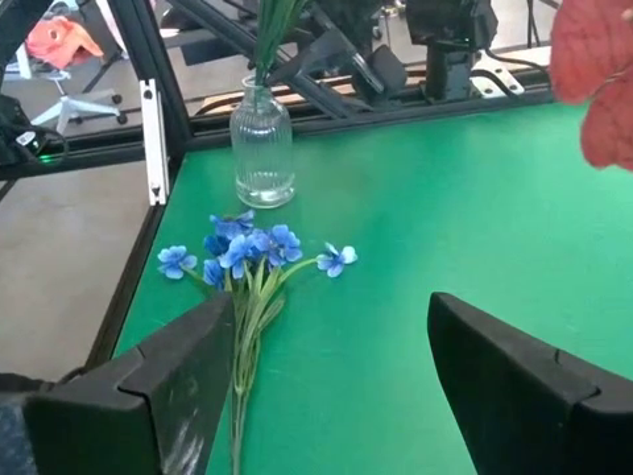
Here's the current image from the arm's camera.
From this vantage point, how far off is the point at <360, 168>, in millimeters?
Approximately 493mm.
Can you tell how much farther the camera is from the point at <454, 440> than from the point at <613, 429>, in millimeters?
Estimated 215mm.
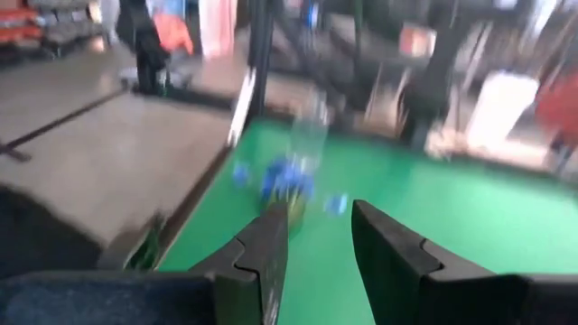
From this vantage point, how far off is the point at <452, 227>, in millimeters?
Approximately 457mm.
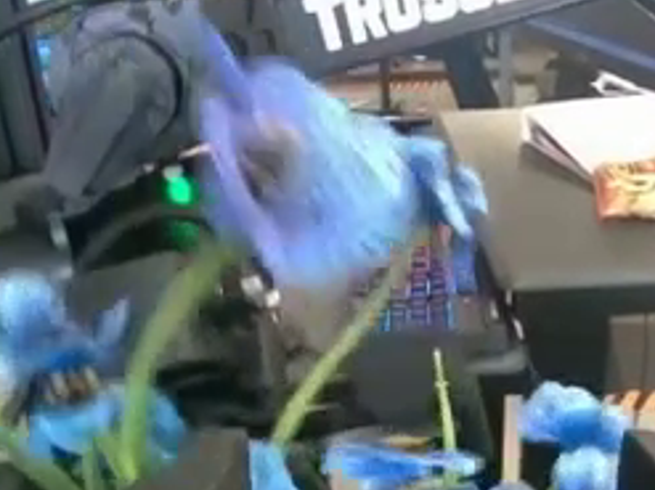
From this vantage point, how far off is the point at <147, 51>, in millimeters?
Approximately 295mm.
